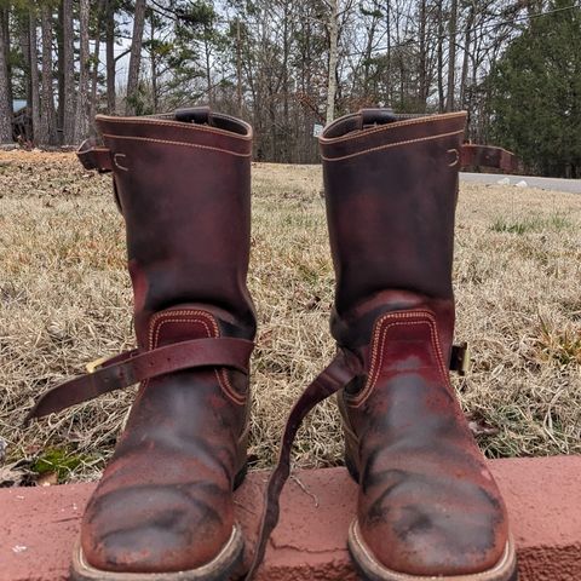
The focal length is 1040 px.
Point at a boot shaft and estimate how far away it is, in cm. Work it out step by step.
Location: (391, 216)
Edge pixels: (364, 344), (396, 116)
Span in the image = √((396 − 364)² + (344 − 116)²) = 230 px
Physical span ≈ 18.0 cm
Distance = focal length × physical span ÷ span in the image = 1040 × 18.0 ÷ 230 = 81.4 cm
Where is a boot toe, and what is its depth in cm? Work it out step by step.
Location: (154, 530)
Edge pixels: (81, 533), (233, 527)
Span in the image = √((233 − 81)² + (533 − 527)²) = 152 px
Physical span ≈ 10.3 cm
Distance = focal length × physical span ÷ span in the image = 1040 × 10.3 ÷ 152 = 70.5 cm
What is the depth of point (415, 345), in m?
0.809
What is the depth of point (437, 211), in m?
0.820
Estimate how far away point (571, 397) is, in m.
1.051
